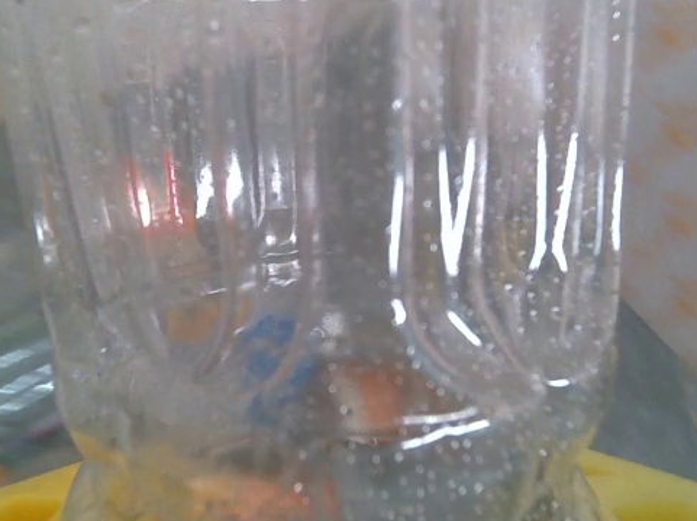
So how far away from us is the spot at pixel column 631, row 377 in this picture, in centimetres?
56.9
What distance separates the spot at pixel column 694, row 310 from the camera, in centimetres?
61.2
As seen in the photo, which lies farther from the camera: the spot at pixel column 619, row 439 or the spot at pixel column 696, row 320?
spot at pixel column 696, row 320
How far off is the spot at pixel column 652, row 204 from whoever took this picture, in centimetres?
60.6
From the camera, how far is the spot at pixel column 626, row 329, in centimetres?
60.4
